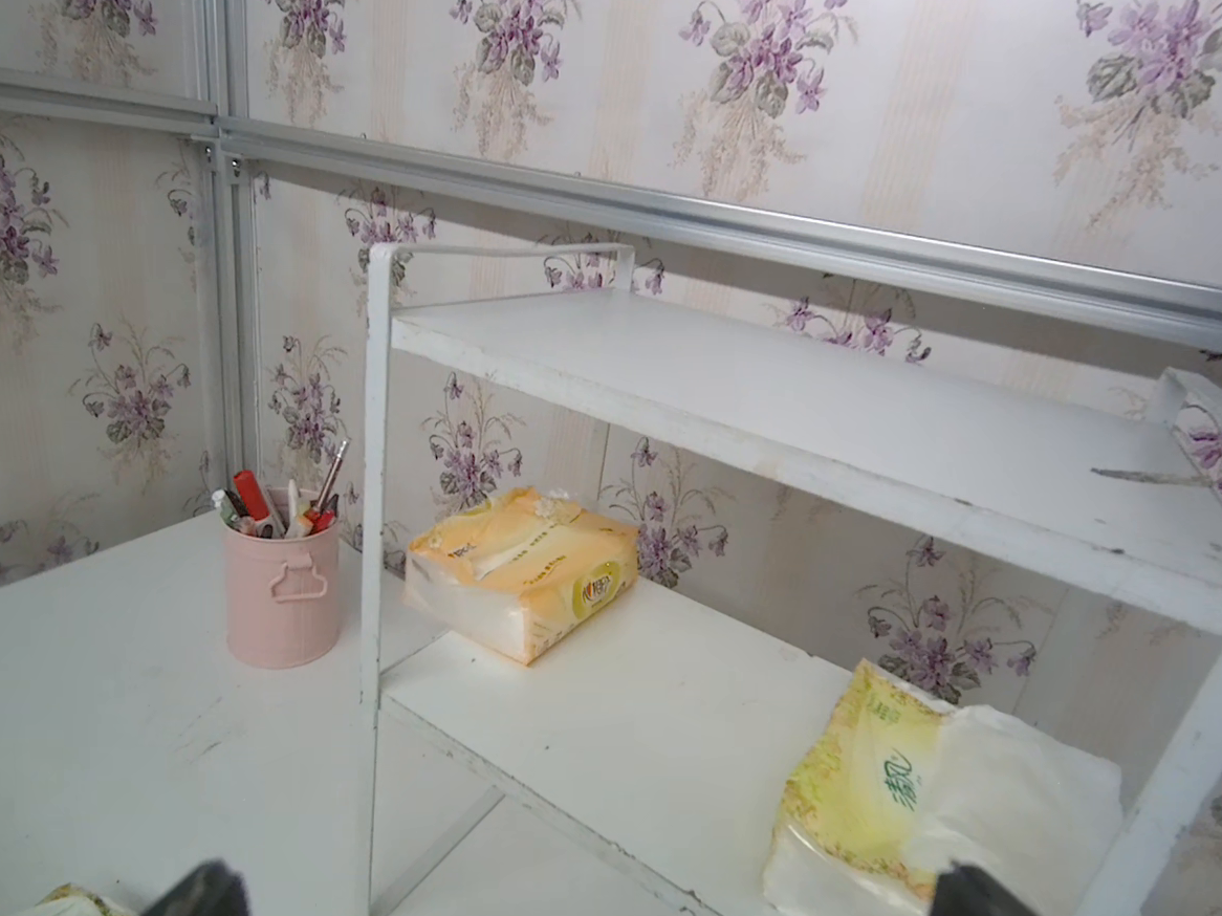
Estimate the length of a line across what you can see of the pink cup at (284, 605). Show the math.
Physical size ≈ 10.8 cm
Opposite edges: (283, 540), (286, 667)
Apparent size = √((286 - 283)² + (667 - 540)²) = 127 px
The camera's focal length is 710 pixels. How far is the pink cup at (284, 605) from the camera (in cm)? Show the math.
Depth = focal length × physical size / apparent size = 710 × 10.8 / 127 = 60.4 cm
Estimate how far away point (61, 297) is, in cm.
66.2
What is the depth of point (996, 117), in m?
0.443
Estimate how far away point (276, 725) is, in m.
0.541
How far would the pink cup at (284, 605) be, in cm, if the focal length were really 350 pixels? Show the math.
Depth = focal length × physical size / apparent size = 350 × 10.8 / 127 = 29.8 cm
